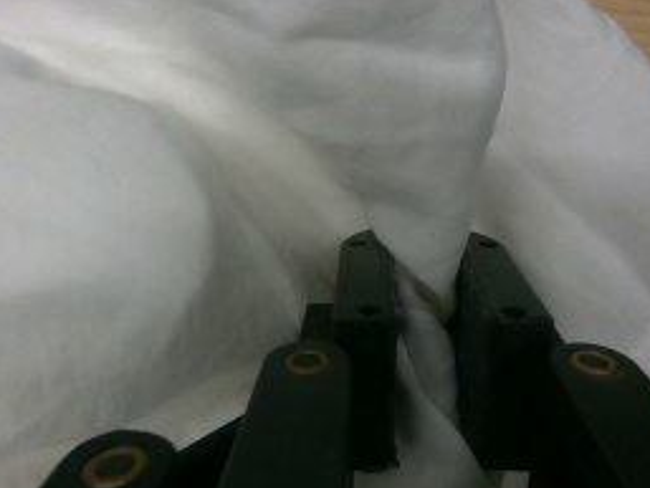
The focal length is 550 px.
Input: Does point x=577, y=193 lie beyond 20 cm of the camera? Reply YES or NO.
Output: NO
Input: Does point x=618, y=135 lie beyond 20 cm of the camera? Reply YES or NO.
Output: NO
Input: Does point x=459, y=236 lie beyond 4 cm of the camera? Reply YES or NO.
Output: YES
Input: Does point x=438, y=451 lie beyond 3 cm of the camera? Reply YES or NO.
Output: YES
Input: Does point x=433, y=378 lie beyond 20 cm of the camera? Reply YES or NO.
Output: NO
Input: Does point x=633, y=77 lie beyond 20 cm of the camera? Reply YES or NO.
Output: NO
